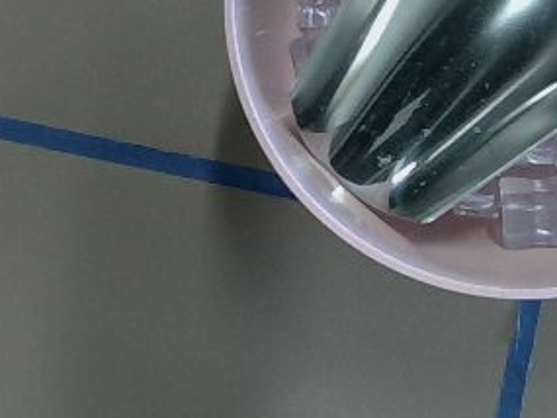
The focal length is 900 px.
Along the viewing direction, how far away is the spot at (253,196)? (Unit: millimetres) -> 401
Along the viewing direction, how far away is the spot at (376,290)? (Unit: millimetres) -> 399
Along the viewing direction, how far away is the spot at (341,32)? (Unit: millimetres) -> 323
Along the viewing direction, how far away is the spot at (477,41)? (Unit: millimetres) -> 314
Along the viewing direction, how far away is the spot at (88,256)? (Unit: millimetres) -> 407
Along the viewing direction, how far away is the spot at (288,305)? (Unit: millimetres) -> 402
